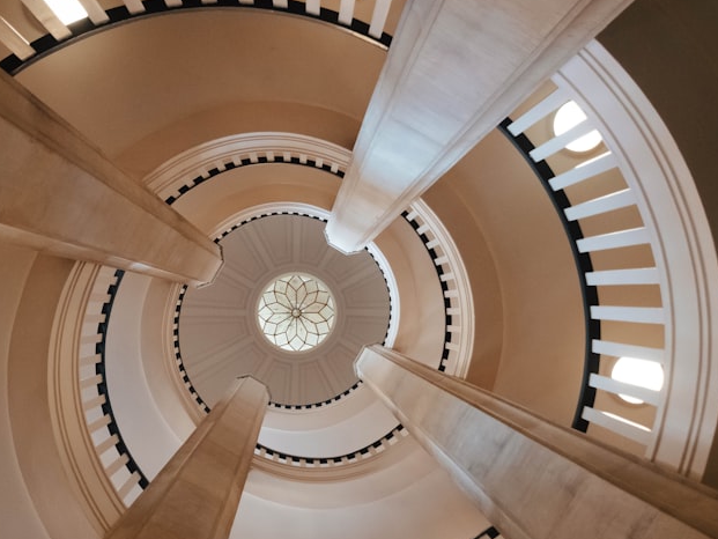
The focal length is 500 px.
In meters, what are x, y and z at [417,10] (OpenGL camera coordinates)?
(0.27, 1.30, -2.73)

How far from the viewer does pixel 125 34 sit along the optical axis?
4.21m

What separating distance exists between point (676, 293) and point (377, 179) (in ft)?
7.90

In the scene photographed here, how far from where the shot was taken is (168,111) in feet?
17.1

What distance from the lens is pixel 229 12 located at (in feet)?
15.1

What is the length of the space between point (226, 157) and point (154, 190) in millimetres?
1000

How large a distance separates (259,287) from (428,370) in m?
9.51

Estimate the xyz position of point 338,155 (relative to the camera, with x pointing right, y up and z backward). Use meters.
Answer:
(-0.28, 1.28, -5.87)

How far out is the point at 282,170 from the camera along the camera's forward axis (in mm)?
7863

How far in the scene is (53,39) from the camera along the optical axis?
3.53 metres

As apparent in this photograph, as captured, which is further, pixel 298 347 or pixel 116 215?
pixel 298 347

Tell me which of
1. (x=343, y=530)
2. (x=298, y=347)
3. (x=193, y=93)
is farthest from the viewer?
(x=298, y=347)

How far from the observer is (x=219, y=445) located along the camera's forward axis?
3.79m

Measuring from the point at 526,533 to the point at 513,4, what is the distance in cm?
251

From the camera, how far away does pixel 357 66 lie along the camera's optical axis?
16.7ft

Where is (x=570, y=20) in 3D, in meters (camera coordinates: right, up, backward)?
(0.86, 1.03, -2.34)

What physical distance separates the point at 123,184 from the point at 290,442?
838 cm

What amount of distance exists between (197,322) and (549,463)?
1159 centimetres

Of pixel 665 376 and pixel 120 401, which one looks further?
pixel 120 401

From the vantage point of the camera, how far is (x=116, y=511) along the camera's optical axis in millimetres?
4956

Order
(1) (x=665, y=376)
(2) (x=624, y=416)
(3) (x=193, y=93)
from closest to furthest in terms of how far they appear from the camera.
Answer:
(1) (x=665, y=376), (3) (x=193, y=93), (2) (x=624, y=416)

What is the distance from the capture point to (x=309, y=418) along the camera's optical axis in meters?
11.0
